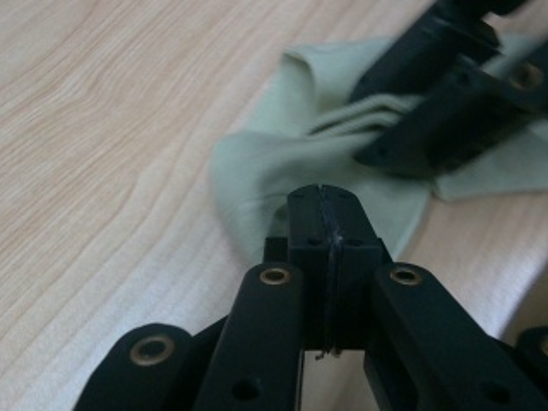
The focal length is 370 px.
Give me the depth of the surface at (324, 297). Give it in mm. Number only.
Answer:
75
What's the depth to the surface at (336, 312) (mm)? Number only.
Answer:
75
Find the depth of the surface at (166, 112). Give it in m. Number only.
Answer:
0.145
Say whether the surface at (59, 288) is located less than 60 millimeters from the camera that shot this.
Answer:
No
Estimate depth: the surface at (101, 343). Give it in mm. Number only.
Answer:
109
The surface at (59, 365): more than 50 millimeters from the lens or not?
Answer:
Yes
